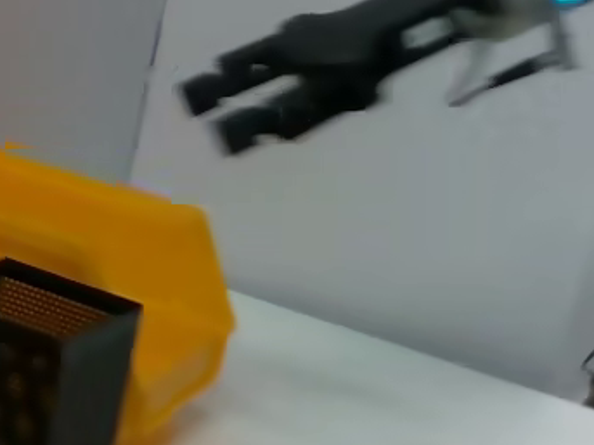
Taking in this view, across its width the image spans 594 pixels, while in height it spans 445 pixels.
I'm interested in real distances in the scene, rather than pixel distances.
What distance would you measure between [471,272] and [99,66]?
1.166 ft

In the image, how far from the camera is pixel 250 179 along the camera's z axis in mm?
938

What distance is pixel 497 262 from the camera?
900mm

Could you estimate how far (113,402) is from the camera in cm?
45.0

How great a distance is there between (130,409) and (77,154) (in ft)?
1.31

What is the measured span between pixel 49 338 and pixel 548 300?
0.59 metres

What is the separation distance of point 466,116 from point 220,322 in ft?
1.15

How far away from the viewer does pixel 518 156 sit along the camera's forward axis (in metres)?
0.88

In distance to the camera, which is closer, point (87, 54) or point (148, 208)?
point (148, 208)

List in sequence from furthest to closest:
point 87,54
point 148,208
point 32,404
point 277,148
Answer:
1. point 277,148
2. point 87,54
3. point 148,208
4. point 32,404

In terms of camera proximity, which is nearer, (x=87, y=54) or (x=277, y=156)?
(x=87, y=54)

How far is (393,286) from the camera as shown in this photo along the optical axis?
92.4 cm

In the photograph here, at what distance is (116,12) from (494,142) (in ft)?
1.07

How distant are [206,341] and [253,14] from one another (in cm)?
40.8

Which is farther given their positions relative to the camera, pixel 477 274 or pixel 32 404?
pixel 477 274

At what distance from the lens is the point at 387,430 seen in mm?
694

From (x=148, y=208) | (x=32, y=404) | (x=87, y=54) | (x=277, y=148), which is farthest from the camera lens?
(x=277, y=148)

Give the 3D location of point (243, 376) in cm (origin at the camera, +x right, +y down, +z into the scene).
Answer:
(-3.7, 10.7, 72.6)

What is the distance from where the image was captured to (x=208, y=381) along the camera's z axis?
23.75 inches

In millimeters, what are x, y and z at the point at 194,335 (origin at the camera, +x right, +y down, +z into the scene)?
(-60, 67, 622)

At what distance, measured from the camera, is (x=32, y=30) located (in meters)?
0.74

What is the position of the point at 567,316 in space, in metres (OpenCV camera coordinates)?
(0.224, 0.078, 0.902)

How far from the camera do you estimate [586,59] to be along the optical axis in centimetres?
85.6
